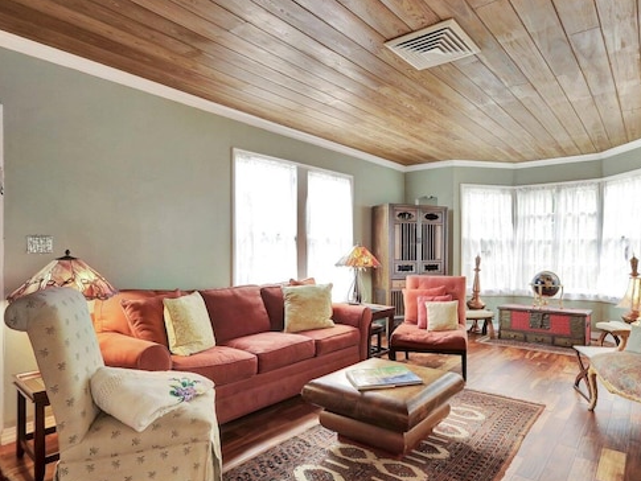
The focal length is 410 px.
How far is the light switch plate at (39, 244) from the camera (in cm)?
274.8
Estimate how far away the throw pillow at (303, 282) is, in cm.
427.0
